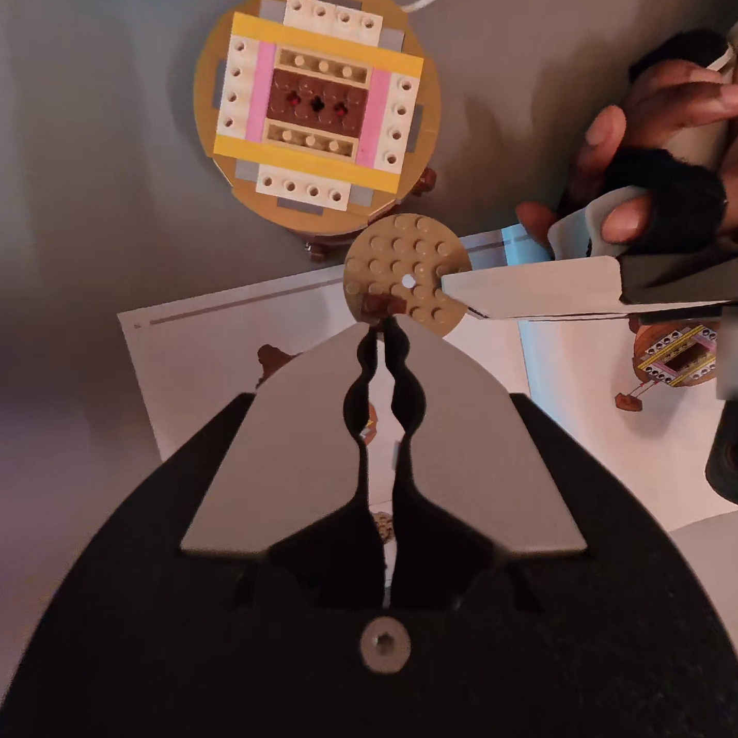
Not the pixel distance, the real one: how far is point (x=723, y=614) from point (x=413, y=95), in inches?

12.5

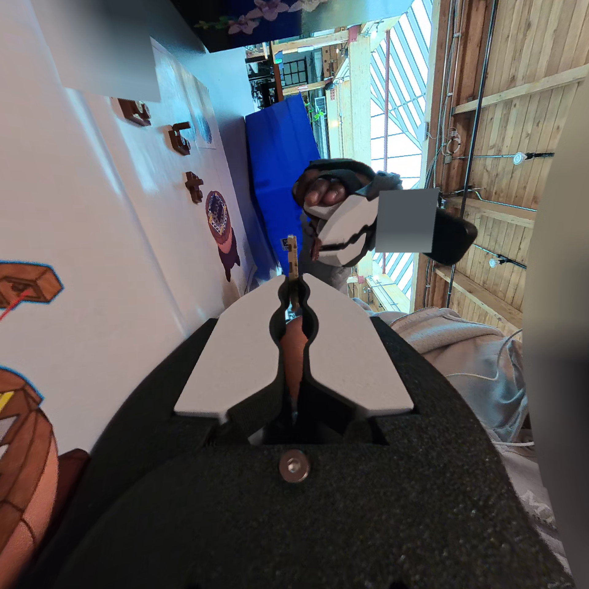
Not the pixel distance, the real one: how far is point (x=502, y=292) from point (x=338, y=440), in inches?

173.0

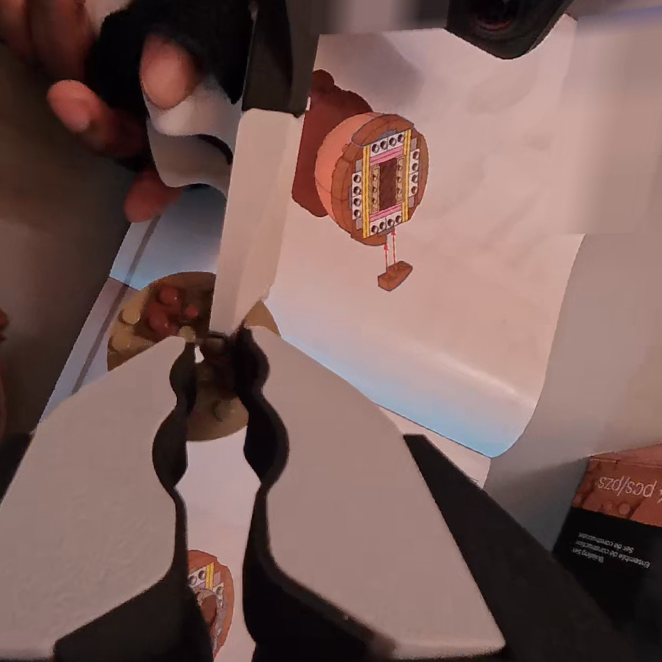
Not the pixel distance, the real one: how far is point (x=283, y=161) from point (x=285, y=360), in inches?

2.2

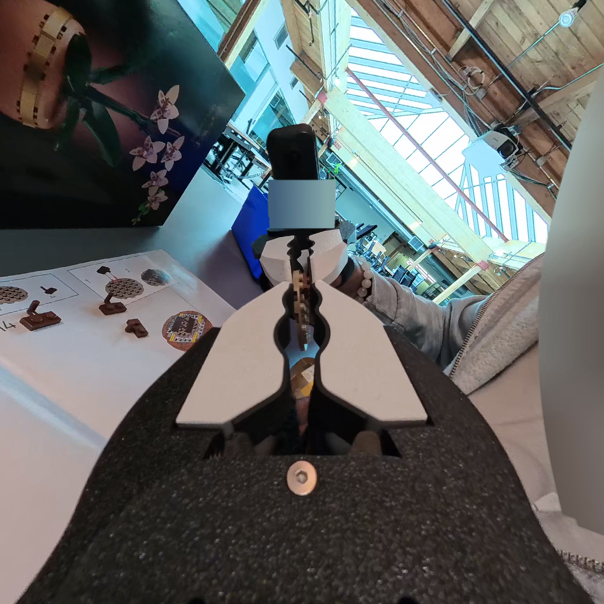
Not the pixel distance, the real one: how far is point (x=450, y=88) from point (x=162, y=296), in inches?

187.8

